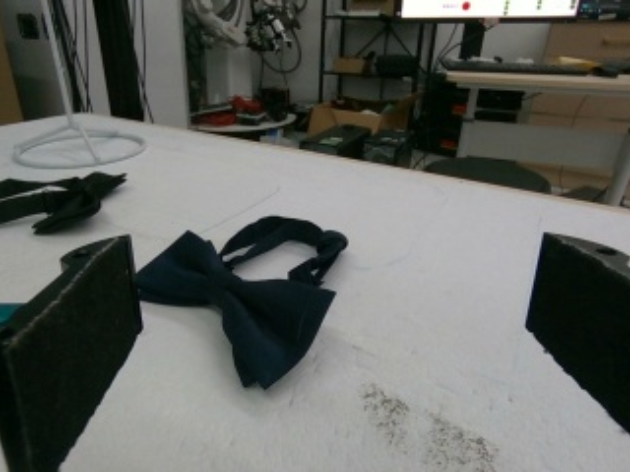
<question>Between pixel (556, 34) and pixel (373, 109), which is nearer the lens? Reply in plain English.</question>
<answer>Pixel (556, 34) is closer to the camera.</answer>
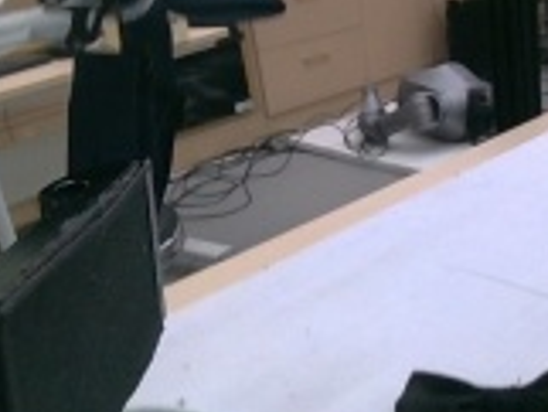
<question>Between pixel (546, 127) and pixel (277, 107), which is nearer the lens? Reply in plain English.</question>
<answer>Pixel (546, 127) is closer to the camera.</answer>
